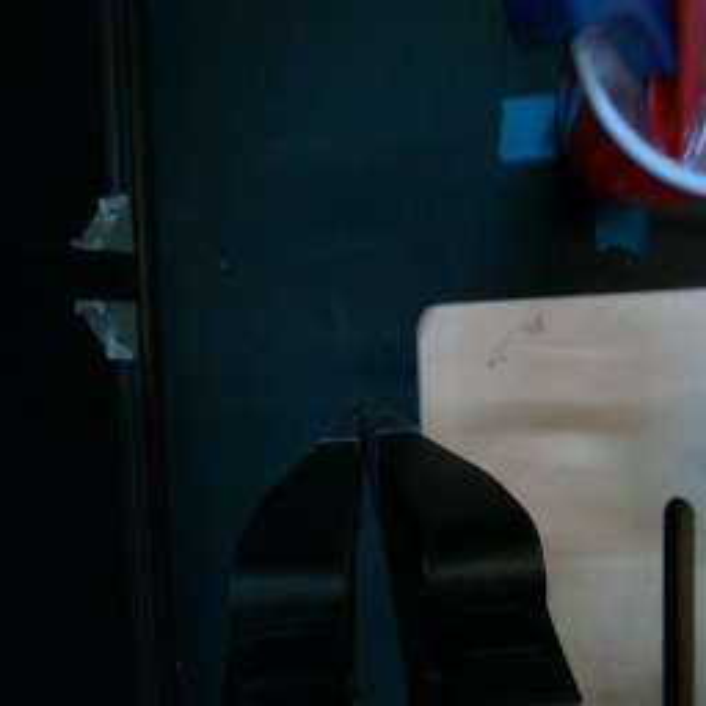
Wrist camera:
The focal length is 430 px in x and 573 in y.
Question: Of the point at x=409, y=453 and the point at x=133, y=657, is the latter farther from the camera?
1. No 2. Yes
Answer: 2.

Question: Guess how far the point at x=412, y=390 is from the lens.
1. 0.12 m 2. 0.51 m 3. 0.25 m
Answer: 3.

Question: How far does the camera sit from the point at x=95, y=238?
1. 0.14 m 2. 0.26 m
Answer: 2.

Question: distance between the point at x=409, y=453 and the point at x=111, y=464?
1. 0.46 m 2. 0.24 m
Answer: 2.

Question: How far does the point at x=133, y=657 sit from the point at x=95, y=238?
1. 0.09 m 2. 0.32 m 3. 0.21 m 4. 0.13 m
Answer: 3.

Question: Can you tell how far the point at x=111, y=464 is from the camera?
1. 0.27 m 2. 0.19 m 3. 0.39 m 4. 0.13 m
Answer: 1.

